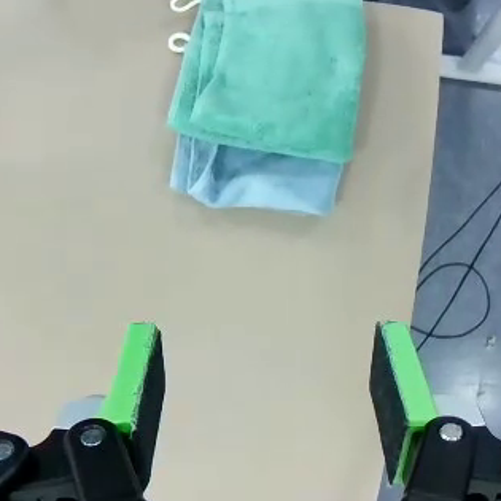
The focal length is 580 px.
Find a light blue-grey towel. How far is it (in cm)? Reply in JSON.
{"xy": [221, 174], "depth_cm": 57.5}
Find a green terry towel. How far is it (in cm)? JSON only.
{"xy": [274, 58], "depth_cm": 55.0}
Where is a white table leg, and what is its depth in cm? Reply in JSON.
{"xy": [473, 69], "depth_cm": 137.5}
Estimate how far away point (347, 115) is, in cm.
53.1
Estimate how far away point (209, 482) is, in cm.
57.4
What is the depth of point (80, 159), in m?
0.62
